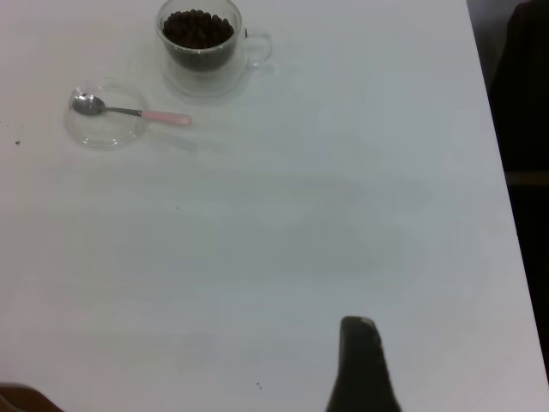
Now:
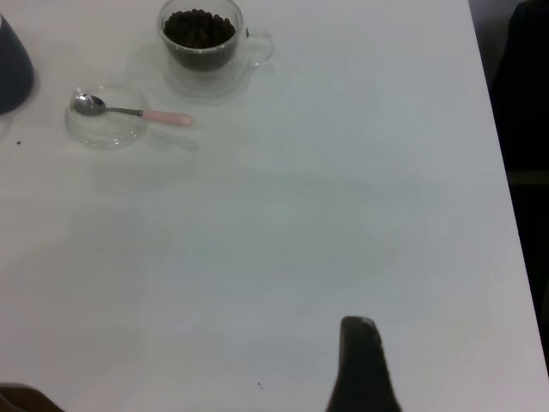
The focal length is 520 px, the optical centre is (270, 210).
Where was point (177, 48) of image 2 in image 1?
[176, 48]
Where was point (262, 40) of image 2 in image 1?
[260, 40]
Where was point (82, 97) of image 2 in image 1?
[82, 97]
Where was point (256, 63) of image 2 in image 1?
[254, 64]
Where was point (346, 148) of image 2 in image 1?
[345, 148]
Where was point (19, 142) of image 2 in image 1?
[17, 143]
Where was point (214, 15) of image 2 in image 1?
[212, 16]
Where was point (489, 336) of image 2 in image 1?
[487, 336]
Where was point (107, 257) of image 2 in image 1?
[106, 257]
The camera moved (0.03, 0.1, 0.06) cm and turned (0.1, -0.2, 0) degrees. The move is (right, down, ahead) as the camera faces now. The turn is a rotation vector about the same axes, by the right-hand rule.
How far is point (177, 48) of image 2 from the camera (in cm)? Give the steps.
In image 1: (176, 48)
Lens distortion: small
With the camera's turn undone = (176, 48) rotated by (-0.1, 0.2, 0) degrees = (178, 49)
Shift in x = 178 - 177 = 1 px, too small to triangulate
Estimated depth ≈ 52.2 cm
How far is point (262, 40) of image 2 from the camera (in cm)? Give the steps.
In image 1: (260, 40)
Lens distortion: small
With the camera's turn undone = (260, 40) rotated by (-0.1, 0.2, 0) degrees = (262, 41)
Shift in y = 41 - 40 = 1 px, too small to triangulate
Estimated depth ≈ 62.3 cm
